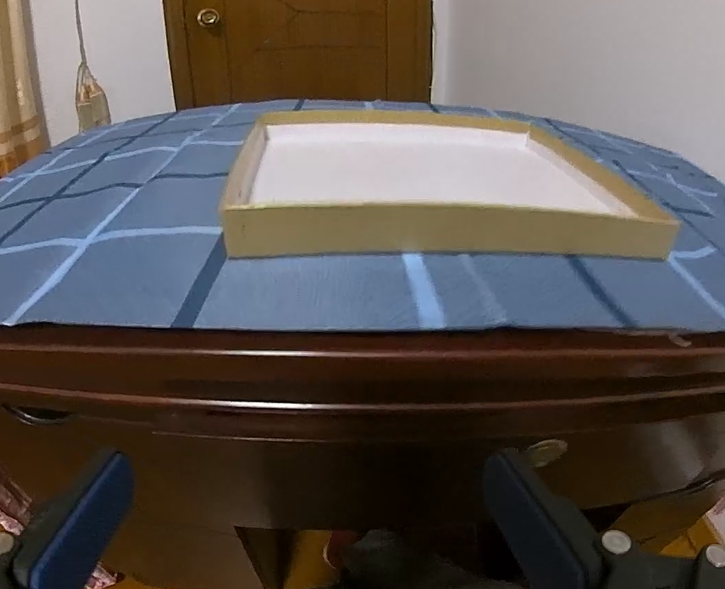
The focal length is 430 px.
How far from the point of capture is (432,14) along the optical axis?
50.70 inches

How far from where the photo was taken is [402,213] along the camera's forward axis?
0.703 feet

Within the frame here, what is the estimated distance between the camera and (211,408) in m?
0.175

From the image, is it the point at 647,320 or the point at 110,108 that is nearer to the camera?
the point at 647,320

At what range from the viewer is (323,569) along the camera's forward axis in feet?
2.264

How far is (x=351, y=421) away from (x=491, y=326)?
0.074 m

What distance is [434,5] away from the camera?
4.169 feet

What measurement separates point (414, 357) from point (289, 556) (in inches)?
29.30

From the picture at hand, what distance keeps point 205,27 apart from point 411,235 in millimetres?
1305

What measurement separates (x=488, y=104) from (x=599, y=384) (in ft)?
4.264

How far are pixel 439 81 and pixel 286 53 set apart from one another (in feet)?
1.907

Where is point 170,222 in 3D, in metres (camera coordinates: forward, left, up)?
(0.256, 0.125, 0.050)

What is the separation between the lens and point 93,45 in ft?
3.137

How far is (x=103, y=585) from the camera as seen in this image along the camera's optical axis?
23.34 inches

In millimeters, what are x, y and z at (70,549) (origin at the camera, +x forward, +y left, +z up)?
(59, 58, -51)

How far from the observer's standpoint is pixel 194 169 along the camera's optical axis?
0.346 m

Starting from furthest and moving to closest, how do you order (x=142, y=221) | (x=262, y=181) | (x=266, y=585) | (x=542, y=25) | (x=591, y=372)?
(x=542, y=25) > (x=266, y=585) > (x=262, y=181) > (x=142, y=221) > (x=591, y=372)

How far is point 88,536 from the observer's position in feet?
0.219

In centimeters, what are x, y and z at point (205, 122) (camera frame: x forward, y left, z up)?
(52.8, 21.1, 24.6)

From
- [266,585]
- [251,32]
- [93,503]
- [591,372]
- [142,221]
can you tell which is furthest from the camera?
[251,32]

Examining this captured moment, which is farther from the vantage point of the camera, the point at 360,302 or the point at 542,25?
the point at 542,25

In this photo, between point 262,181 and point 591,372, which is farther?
point 262,181

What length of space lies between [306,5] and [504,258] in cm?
136.7
